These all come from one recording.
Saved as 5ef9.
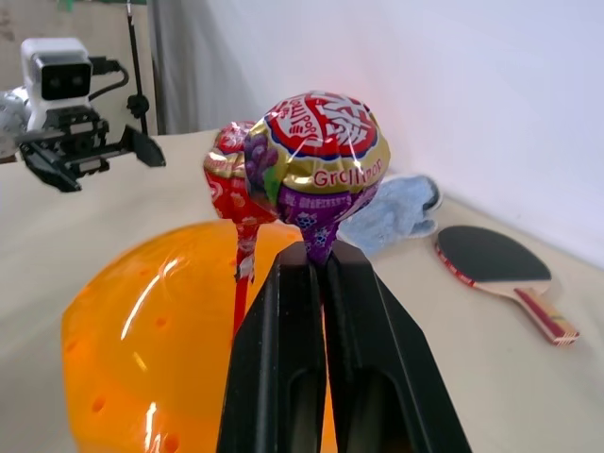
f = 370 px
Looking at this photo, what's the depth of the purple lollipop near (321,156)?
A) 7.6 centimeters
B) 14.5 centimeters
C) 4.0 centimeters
A
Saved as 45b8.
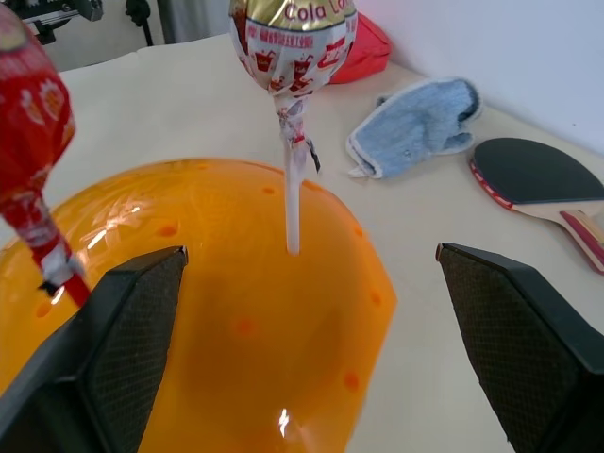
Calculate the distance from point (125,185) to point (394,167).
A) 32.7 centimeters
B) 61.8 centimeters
A
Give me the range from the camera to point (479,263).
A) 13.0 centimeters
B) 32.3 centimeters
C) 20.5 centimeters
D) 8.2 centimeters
D
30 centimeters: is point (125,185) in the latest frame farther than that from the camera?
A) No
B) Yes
A
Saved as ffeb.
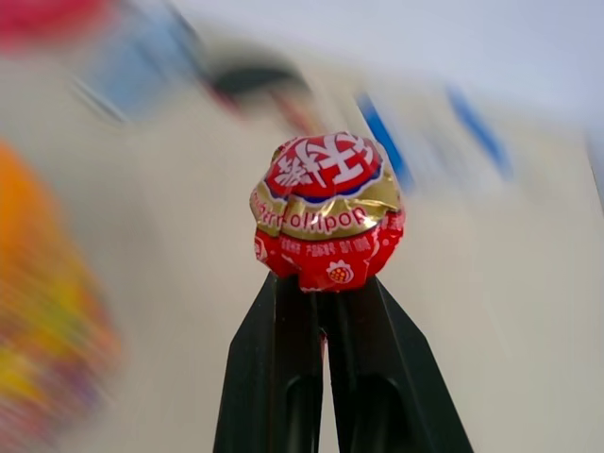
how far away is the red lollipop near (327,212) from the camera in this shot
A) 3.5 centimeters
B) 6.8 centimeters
B
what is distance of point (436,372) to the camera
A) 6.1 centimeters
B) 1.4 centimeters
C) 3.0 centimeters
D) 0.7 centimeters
A
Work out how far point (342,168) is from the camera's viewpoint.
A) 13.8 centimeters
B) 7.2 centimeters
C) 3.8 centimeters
B
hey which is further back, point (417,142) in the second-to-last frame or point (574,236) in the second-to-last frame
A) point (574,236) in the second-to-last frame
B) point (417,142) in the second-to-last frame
B
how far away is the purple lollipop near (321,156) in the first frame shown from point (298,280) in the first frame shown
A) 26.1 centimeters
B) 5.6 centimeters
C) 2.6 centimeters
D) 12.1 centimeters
C
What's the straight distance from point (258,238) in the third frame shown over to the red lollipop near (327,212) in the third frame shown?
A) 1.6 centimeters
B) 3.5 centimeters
A
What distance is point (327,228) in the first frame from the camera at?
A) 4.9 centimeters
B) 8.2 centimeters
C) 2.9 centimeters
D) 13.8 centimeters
B
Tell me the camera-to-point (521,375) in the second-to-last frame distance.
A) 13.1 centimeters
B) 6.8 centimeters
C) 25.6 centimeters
B
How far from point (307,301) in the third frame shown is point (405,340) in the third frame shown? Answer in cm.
1.9 centimeters
